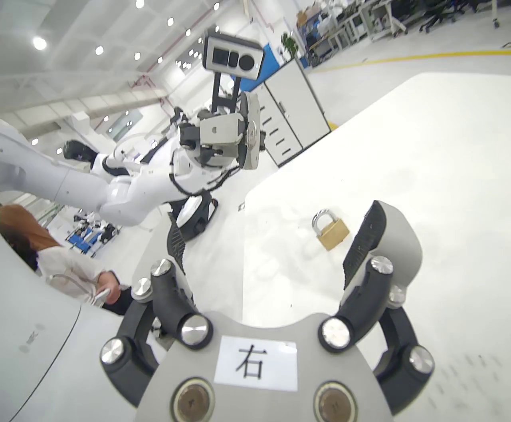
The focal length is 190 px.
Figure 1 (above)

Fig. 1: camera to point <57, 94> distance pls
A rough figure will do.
3.7 m
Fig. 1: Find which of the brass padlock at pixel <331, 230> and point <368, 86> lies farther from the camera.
point <368, 86>
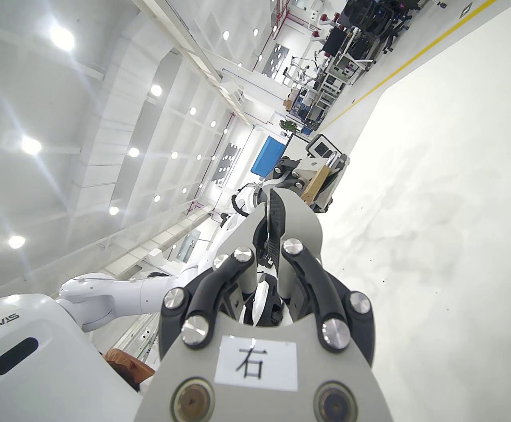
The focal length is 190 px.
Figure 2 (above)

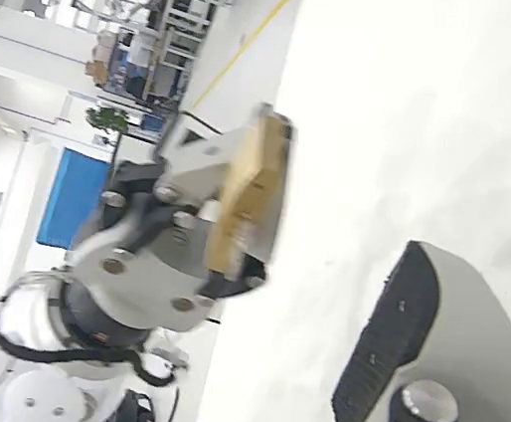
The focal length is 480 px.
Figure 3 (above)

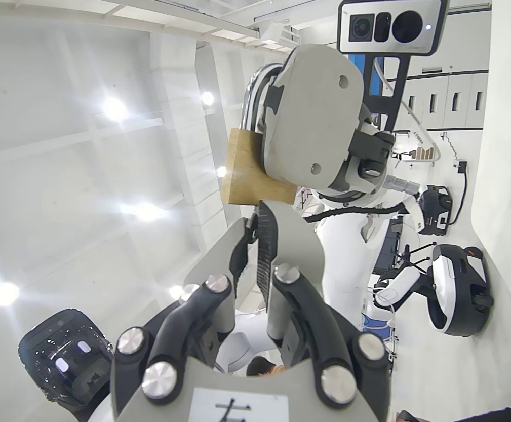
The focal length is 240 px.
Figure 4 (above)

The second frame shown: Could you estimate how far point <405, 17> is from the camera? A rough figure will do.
2.8 m
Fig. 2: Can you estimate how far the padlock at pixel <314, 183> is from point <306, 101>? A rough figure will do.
6.3 m
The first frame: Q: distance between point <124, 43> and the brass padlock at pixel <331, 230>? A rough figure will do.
6.1 m
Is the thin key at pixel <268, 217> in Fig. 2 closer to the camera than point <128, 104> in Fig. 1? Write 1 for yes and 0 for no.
1
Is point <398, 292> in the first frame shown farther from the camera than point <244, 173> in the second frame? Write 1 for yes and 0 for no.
0
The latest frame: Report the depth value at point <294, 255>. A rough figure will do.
0.1 m
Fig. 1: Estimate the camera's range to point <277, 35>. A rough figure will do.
5.1 m
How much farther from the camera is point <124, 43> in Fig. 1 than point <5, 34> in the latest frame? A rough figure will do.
1.6 m
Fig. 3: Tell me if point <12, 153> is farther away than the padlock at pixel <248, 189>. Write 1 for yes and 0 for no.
1
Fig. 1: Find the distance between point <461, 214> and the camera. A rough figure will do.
0.2 m
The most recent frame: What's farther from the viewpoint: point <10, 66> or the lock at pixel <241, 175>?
point <10, 66>
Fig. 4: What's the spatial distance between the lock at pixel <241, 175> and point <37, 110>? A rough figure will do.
4.0 m
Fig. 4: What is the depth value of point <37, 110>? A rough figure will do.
2.7 m
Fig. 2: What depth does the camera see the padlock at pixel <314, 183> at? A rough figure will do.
0.2 m
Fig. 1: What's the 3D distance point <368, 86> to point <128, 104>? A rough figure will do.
5.8 m
